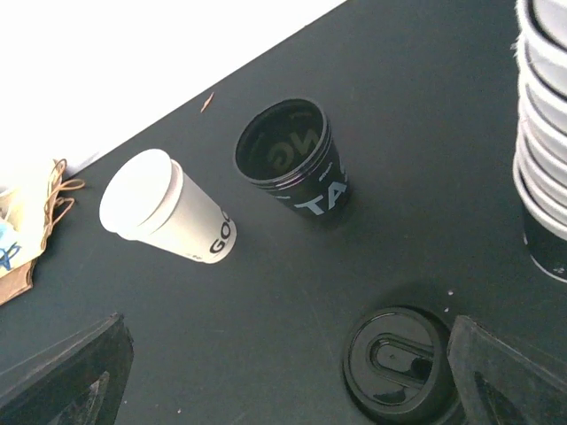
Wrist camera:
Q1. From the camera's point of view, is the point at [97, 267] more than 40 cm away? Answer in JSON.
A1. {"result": true}

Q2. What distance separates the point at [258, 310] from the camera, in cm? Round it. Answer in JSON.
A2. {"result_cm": 35}

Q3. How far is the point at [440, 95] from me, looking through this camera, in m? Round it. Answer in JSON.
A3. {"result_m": 0.36}

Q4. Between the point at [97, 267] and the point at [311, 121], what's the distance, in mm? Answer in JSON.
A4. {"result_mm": 388}

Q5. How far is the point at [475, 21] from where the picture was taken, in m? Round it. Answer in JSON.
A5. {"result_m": 0.38}

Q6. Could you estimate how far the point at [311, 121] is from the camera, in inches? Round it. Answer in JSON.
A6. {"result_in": 13}

